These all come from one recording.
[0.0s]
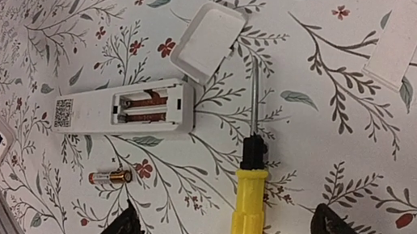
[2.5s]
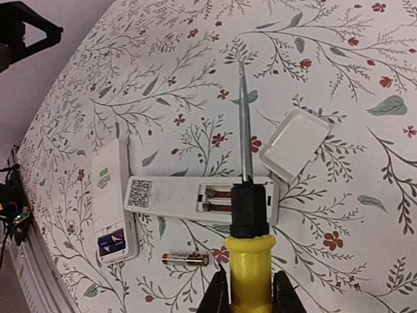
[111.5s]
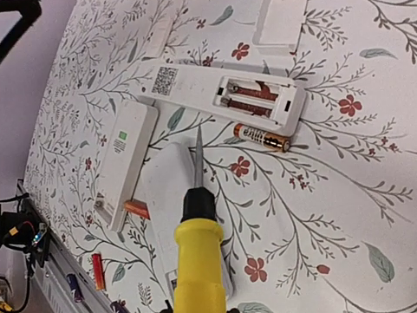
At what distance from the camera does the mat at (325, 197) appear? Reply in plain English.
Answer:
The distance between the camera and the mat at (325, 197) comes out to 16.6 cm.
